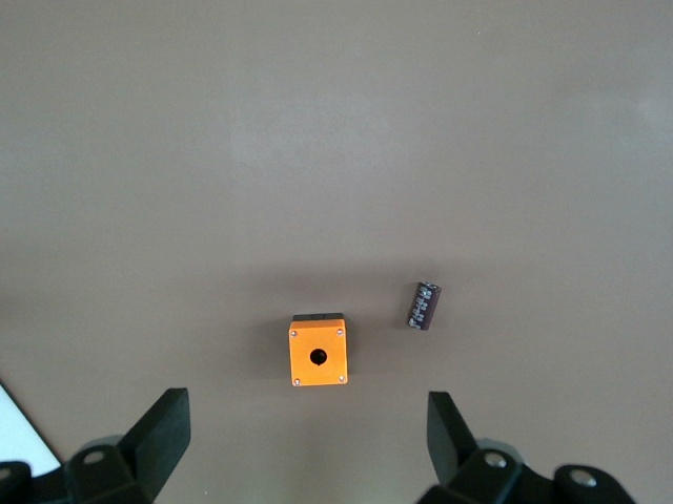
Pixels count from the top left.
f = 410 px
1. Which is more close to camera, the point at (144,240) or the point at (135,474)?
The point at (135,474)
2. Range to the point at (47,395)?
585 mm
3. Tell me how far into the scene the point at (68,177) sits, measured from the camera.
539 mm
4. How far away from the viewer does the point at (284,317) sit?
575 mm
